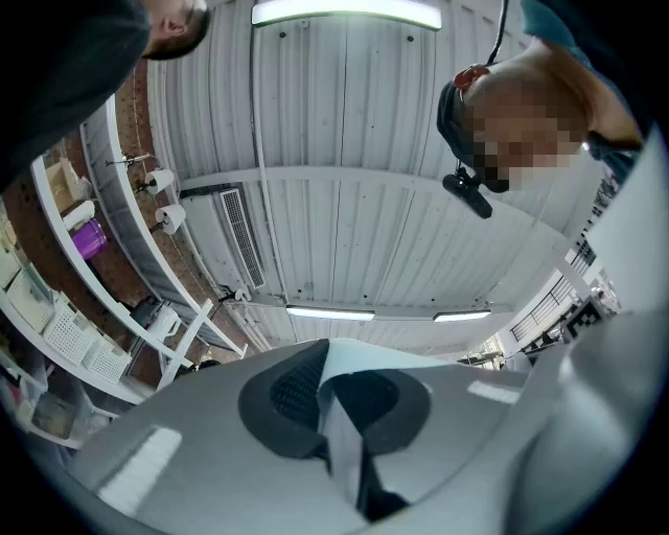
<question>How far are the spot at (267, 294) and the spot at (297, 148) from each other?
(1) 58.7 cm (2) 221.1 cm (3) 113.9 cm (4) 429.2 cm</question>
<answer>2</answer>
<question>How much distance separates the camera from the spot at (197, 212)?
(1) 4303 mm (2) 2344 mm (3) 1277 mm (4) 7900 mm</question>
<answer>3</answer>
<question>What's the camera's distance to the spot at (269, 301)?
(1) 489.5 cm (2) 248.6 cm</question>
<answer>2</answer>
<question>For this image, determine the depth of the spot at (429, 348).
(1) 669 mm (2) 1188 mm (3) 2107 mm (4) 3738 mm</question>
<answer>4</answer>
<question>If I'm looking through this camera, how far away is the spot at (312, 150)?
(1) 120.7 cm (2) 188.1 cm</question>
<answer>1</answer>
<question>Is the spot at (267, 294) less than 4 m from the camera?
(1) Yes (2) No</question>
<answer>1</answer>
